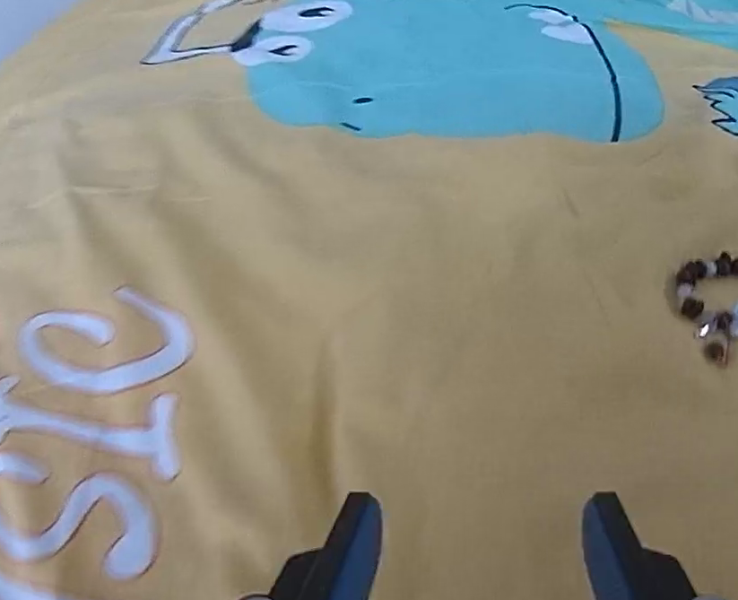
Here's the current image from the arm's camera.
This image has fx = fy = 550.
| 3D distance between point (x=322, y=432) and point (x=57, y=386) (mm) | 144 |
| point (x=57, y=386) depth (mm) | 246 |
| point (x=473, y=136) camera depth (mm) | 324 |
